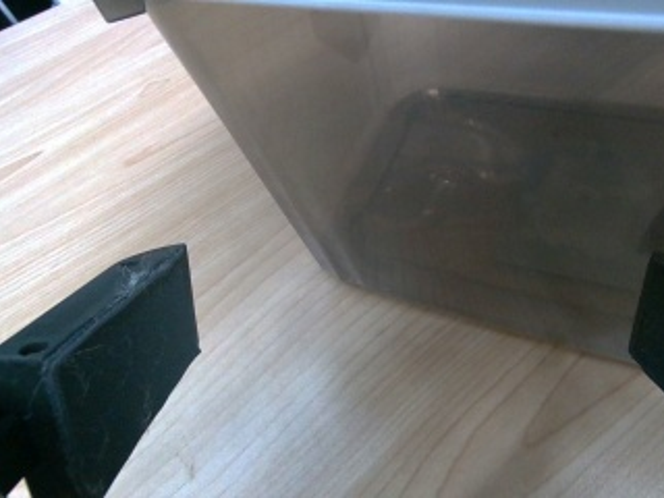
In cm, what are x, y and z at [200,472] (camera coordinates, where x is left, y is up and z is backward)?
(4.2, -7.2, -14.8)

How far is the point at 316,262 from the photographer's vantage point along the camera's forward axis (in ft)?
0.607

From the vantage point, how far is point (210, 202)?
0.220 metres

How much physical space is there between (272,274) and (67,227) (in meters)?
0.117

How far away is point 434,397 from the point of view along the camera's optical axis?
0.471 ft

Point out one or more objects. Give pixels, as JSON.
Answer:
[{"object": "smoky translucent box wall", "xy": [513, 156]}]

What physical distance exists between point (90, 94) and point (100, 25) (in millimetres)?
95

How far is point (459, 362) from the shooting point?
0.486 ft

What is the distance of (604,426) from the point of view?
0.127 m

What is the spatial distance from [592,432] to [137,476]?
0.472 ft

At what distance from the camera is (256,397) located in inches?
6.23

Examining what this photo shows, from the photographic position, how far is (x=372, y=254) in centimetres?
14.7

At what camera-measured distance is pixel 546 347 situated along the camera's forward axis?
14.3cm

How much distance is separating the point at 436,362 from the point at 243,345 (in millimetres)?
71

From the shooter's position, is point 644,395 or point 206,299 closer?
point 644,395

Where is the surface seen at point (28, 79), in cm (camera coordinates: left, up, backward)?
(21.2, 11.8, -33.3)

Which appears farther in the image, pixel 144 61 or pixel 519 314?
pixel 144 61

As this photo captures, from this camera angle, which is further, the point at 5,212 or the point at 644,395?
the point at 5,212
